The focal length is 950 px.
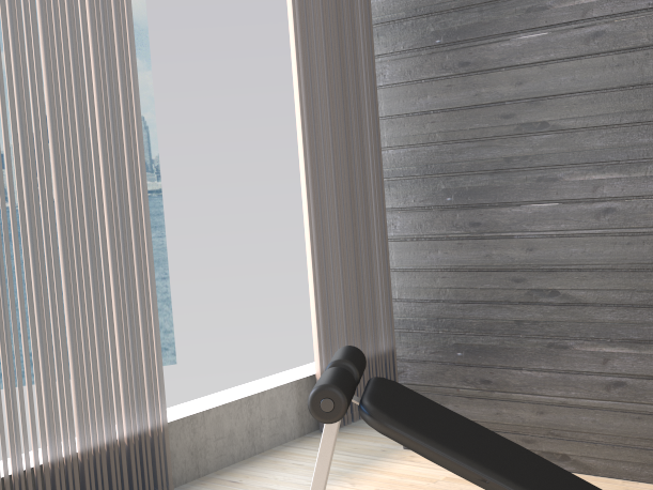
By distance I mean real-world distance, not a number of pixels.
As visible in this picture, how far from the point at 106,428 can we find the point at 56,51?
1.33m

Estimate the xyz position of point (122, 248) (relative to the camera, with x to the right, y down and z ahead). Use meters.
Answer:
(-0.75, 0.01, 3.46)

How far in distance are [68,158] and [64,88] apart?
24 cm

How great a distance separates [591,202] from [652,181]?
0.23 metres

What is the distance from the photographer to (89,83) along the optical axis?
3323 millimetres

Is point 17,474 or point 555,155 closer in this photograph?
point 17,474

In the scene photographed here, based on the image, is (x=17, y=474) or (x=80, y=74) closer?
(x=17, y=474)

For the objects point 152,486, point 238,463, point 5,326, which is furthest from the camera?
point 238,463

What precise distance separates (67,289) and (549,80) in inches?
73.3

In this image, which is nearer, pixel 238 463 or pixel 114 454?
pixel 114 454

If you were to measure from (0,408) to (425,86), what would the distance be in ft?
6.49

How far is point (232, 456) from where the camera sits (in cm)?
397

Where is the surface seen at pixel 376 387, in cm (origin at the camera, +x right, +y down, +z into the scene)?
(11, 32, 211)

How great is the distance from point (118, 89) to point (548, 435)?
6.73ft

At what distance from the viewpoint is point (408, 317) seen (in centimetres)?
392

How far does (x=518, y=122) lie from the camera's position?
352cm

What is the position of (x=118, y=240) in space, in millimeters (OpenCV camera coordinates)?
(-751, -17, 3410)

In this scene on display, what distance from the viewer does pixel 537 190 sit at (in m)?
3.51

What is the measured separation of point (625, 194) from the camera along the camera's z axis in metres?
3.30

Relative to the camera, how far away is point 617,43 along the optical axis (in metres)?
3.27

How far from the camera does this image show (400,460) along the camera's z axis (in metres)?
3.85

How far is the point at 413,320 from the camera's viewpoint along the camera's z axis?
3.91 m

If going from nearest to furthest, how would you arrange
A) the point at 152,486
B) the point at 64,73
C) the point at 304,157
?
1. the point at 64,73
2. the point at 152,486
3. the point at 304,157
